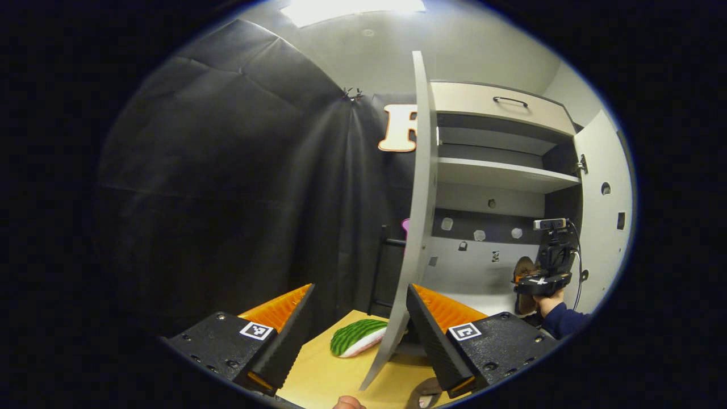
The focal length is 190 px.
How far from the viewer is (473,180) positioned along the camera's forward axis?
0.58m

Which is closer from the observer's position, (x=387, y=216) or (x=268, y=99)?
(x=268, y=99)

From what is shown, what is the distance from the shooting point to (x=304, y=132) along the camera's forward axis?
0.65m

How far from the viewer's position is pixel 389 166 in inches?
32.47

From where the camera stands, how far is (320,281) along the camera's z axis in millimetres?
815

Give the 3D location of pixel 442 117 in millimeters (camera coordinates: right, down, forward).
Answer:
(249, -323, 465)

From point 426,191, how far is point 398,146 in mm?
688

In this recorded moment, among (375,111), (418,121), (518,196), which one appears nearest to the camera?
(418,121)

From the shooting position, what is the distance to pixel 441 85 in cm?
43.2

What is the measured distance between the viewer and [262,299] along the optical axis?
52.2 centimetres

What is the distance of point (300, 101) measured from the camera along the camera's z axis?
58.7 cm

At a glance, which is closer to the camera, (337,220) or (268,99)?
(268,99)

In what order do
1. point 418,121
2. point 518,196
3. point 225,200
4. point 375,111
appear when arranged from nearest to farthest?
point 418,121, point 225,200, point 518,196, point 375,111

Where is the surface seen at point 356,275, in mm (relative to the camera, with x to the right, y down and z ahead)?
(-36, 383, 862)

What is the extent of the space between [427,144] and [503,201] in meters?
0.63

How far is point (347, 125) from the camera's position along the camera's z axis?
920 mm

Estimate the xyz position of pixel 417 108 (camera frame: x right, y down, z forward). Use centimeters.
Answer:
(7.2, -15.1, 20.1)

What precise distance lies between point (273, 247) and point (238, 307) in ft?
0.98

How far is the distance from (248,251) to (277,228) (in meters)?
0.15

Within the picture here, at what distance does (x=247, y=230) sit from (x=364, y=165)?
62.4 centimetres

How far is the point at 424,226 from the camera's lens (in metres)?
0.20

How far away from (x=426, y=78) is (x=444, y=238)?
0.64 meters

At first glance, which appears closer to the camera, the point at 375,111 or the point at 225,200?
the point at 225,200
